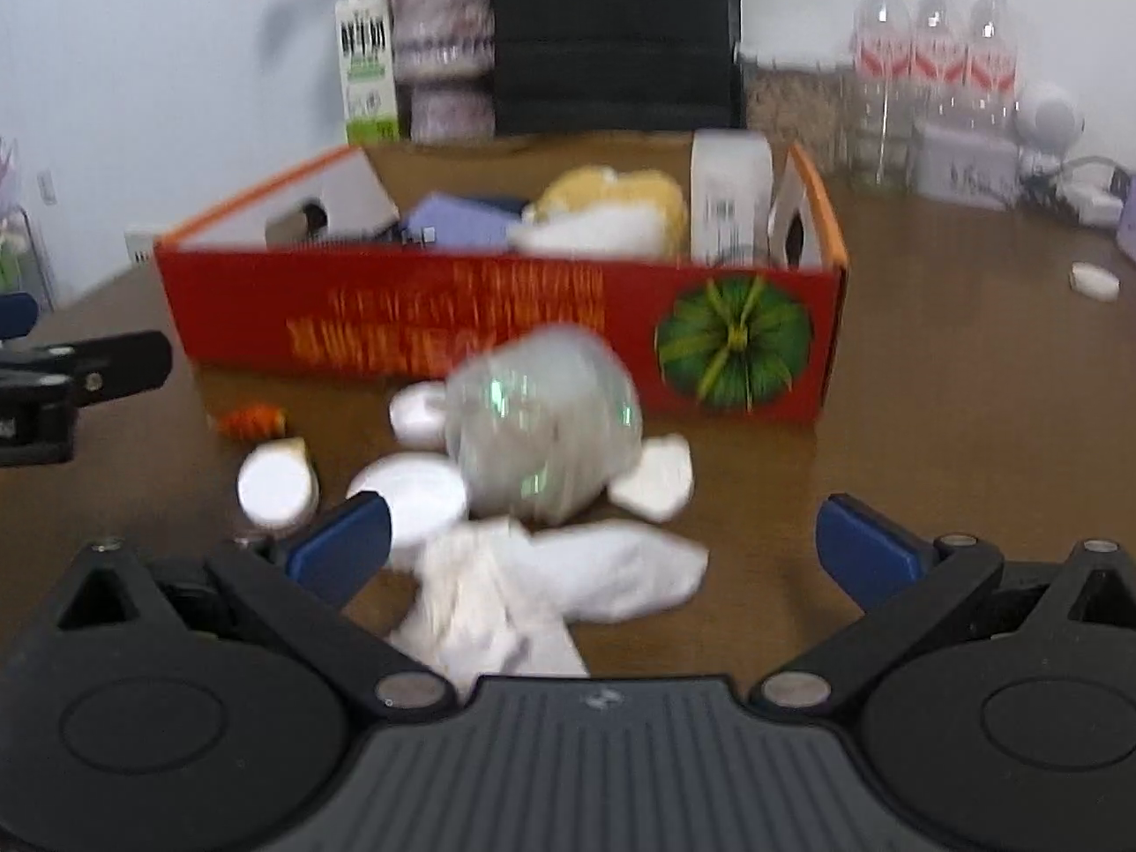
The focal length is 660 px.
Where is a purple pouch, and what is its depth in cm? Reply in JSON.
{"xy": [454, 220], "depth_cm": 39.4}
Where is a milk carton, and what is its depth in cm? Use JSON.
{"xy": [364, 66], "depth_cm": 73.0}
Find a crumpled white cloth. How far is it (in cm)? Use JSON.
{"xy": [553, 579], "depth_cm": 17.3}
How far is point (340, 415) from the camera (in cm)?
27.8
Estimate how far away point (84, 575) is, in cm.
6.4
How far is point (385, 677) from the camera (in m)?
0.058
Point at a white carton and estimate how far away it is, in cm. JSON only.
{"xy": [728, 207], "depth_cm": 33.8}
